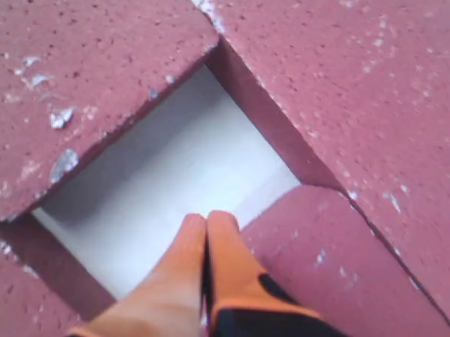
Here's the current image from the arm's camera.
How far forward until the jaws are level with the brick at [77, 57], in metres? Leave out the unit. 0.054
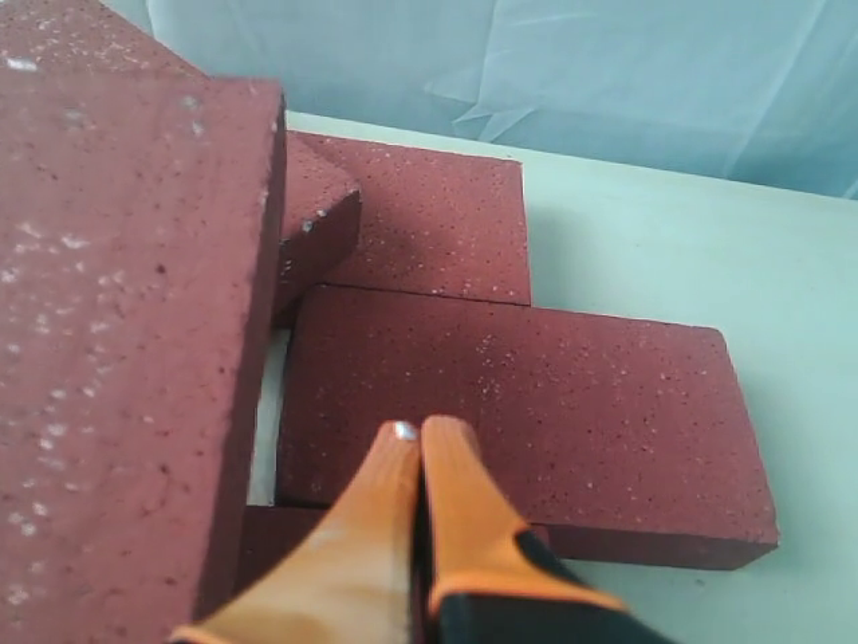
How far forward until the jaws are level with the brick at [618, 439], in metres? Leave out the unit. 0.180
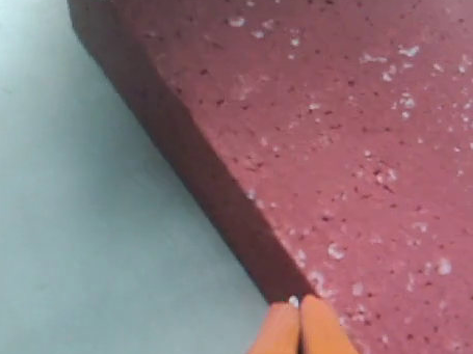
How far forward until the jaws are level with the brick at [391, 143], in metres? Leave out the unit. 0.040
